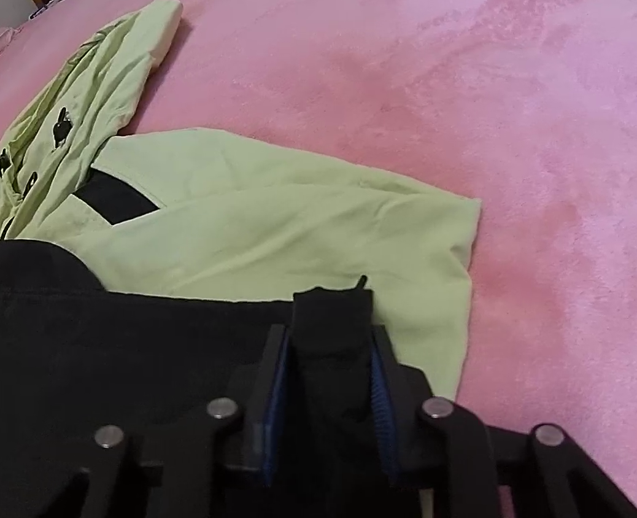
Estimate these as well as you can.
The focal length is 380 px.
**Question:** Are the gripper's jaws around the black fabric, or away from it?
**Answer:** Around the black fabric

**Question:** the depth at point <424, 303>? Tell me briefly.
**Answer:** Approximately 0.126 m.

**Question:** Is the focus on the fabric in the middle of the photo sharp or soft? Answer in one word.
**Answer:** Soft

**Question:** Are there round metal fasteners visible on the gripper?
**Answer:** Yes, there are.

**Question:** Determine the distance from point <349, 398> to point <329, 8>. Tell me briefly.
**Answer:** approx 0.291 m

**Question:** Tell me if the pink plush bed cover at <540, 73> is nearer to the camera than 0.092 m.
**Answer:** No.

